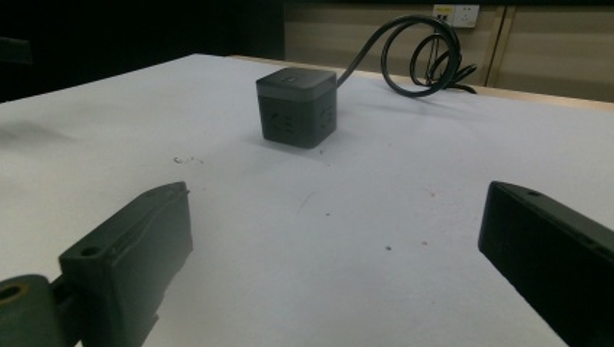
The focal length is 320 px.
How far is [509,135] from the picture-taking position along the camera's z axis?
29.0cm

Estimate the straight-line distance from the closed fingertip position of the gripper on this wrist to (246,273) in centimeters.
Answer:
8.8

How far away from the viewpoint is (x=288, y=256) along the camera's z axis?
0.182 m

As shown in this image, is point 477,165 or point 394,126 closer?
point 477,165

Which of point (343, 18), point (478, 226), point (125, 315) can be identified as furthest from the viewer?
point (343, 18)

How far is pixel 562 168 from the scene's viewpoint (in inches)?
9.45

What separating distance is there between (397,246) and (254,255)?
0.275 ft

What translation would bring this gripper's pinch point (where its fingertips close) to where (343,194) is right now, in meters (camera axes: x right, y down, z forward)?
(0.018, 0.009, 0.116)

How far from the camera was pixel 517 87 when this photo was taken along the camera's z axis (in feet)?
4.200

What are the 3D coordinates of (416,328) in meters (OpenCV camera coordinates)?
(0.050, 0.070, 0.141)

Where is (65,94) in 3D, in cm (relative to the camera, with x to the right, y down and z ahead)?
(-36.2, -11.8, 46.9)

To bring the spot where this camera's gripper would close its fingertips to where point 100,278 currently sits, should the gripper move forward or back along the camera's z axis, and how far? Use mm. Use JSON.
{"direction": "back", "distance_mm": 55}

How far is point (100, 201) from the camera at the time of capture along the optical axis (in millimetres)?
236

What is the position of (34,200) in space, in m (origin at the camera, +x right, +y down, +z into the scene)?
(-0.212, 0.021, 0.244)

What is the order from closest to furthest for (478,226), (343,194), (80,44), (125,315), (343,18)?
1. (125,315)
2. (478,226)
3. (343,194)
4. (80,44)
5. (343,18)

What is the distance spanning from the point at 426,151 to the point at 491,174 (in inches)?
2.16

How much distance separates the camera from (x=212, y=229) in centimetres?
20.5

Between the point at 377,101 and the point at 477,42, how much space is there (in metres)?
1.174

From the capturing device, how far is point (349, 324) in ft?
0.475

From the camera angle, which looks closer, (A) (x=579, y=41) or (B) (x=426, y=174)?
(B) (x=426, y=174)

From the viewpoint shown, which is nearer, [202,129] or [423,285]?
[423,285]

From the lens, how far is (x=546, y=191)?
21.8 cm

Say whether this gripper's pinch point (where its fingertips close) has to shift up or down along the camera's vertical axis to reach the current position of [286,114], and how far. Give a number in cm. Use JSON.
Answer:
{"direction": "up", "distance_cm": 5.8}

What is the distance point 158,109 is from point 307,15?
1.401 metres

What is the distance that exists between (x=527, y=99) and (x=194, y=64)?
0.542m

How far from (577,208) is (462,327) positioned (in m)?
0.129

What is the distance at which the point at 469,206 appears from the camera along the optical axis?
0.209m
